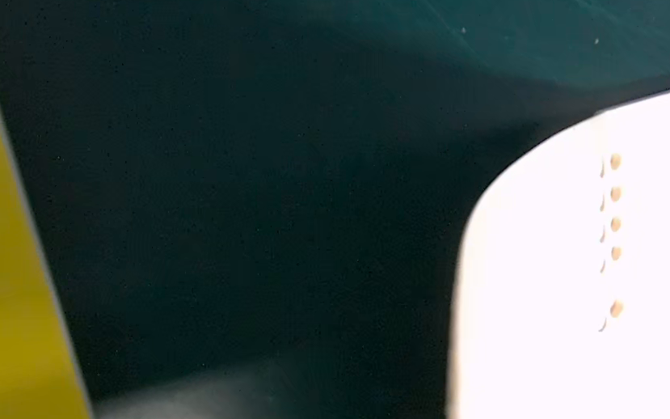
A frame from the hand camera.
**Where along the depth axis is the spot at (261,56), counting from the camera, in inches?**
4.9 in

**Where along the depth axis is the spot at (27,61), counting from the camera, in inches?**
4.4 in

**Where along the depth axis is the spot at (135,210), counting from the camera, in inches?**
4.7 in

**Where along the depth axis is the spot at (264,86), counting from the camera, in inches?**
4.9 in

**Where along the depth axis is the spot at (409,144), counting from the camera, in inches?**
5.5 in

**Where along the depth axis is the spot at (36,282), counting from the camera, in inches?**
4.3 in

